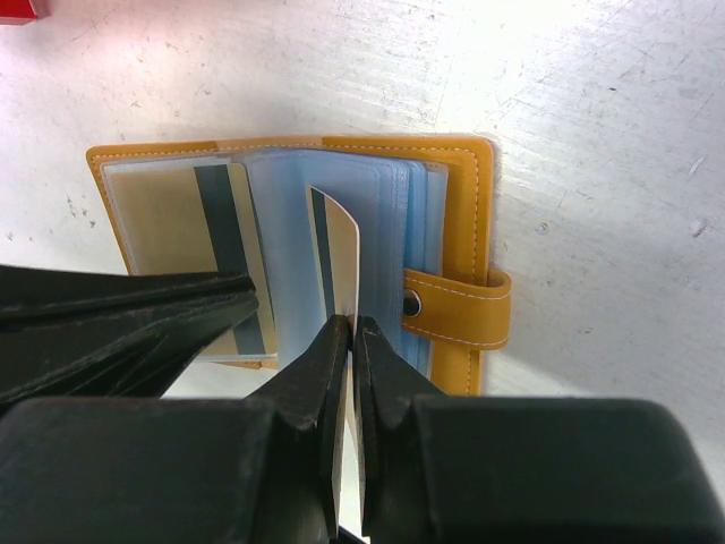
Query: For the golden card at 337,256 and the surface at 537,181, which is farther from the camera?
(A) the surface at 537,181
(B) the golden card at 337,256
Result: (B) the golden card at 337,256
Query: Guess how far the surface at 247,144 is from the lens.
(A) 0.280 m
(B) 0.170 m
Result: (B) 0.170 m
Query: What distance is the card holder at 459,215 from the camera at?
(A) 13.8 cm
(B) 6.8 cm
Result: (A) 13.8 cm
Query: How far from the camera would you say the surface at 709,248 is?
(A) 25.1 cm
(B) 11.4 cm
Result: (B) 11.4 cm
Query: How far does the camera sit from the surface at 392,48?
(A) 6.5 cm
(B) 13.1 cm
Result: (B) 13.1 cm
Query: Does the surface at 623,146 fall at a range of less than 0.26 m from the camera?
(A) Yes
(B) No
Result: (A) Yes
